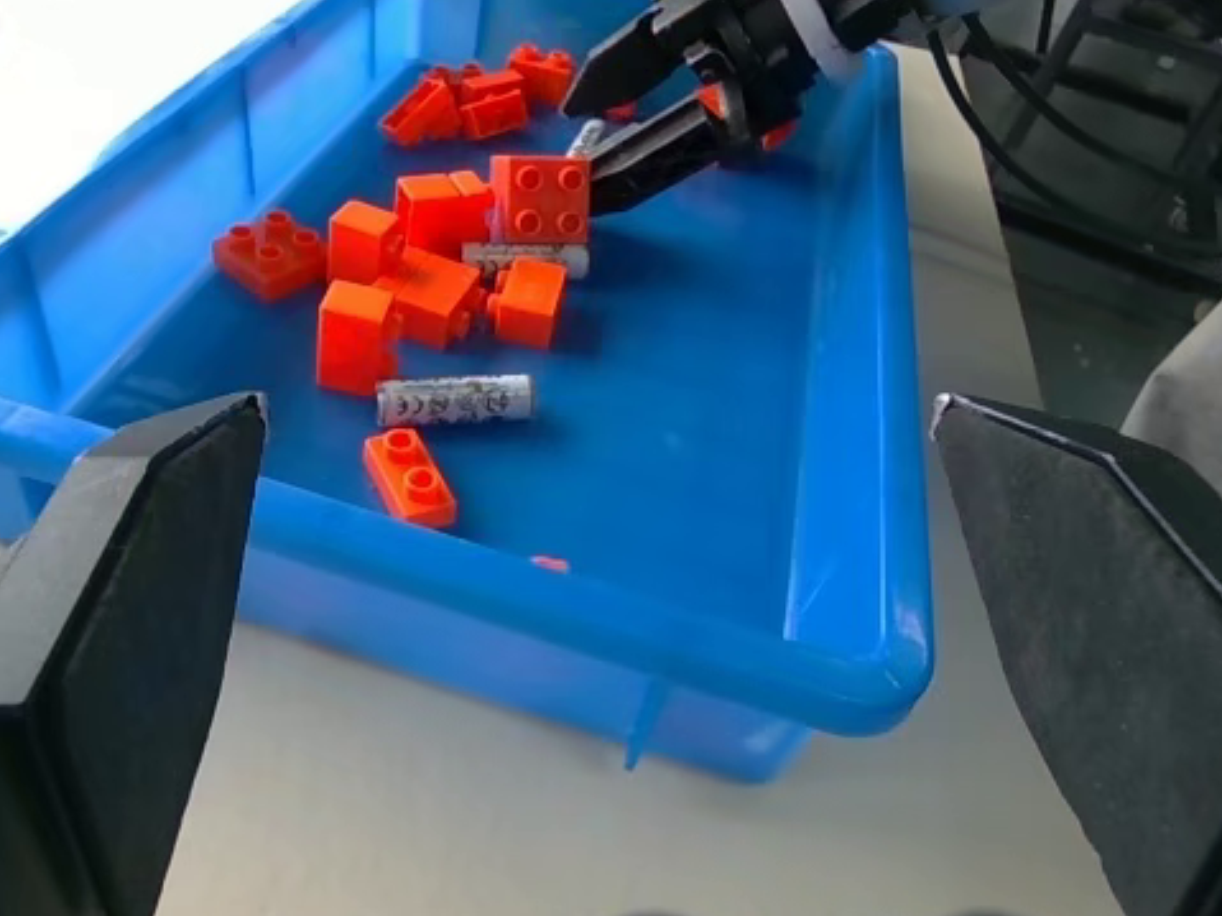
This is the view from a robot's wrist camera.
The real width of the orange brick at (539, 190) is roughly 3 centimeters.
Taking depth into account, the grey-silver battery at (465, 399) and the orange brick at (539, 190) are 10 centimeters apart.
From where the picture was taken, the grey-silver battery at (465, 399) is about 29 centimeters away.
